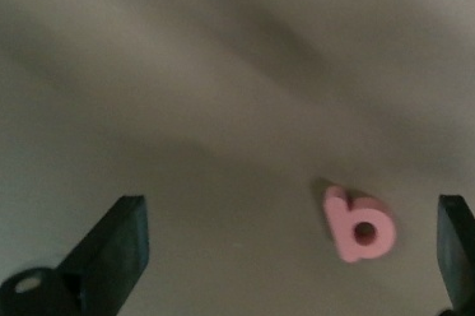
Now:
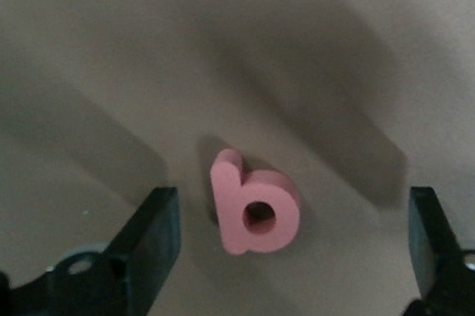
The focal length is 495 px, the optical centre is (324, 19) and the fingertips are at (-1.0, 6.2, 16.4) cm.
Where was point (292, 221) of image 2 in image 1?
[389, 232]
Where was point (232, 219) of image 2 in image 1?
[344, 237]
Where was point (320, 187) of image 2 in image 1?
[406, 205]
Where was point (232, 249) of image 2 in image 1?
[347, 258]
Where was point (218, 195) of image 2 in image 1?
[331, 221]
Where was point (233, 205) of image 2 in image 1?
[344, 227]
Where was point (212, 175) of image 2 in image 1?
[325, 207]
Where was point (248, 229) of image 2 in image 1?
[358, 243]
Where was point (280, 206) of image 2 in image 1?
[379, 223]
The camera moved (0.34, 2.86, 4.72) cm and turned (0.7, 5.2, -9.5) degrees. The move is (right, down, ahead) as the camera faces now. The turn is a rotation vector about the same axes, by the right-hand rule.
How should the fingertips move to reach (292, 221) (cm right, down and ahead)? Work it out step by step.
In image 1: (389, 232)
Lens distortion: small, but the parallax is too slight for a reliable depth
Depth ~ 15.3 cm
Right of the camera = (x - centre x) * depth / focal length = (292 - 324) * 15.3 / 495 = -1.0 cm
Down from the camera = (y - centre y) * depth / focal length = (221 - 19) * 15.3 / 495 = 6.2 cm
From the fingertips = (right, down, depth) - fingertips = (-1.0, 6.2, 15.3) - (-1.0, 6.2, 16.4) = (0.0, 0.0, -1.1) cm
Between the fingers? yes
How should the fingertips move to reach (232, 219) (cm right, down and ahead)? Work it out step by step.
In image 1: (344, 237)
Lens distortion: small
Without the rotation = (344, 237) rotated by (-0.7, -5.2, 9.5) degrees = (262, 242)
Disparity in x = 262 - 232 = 30 px
Pixels from centre = 262 - 324 = -62 px
Depth = (focal length * move right - pixels from centre * move ahead) / disparity = (495 * 0.34 - (-62) * 4.72) / 30 = (168.3 - (-292.64)) / 30 = 460.94 / 30 = 15.4 cm
Right of the camera = (x - centre x) * depth / focal length = (232 - 324) * 15.4 / 495 = -2.9 cm
Down from the camera = (y - centre y) * depth / focal length = (219 - 19) * 15.4 / 495 = 6.2 cm
From the fingertips = (right, down, depth) - fingertips = (-2.9, 6.2, 15.4) - (-1.0, 6.2, 16.4) = (-1.9, 0.0, -1.0) cm
Between the fingers? yes
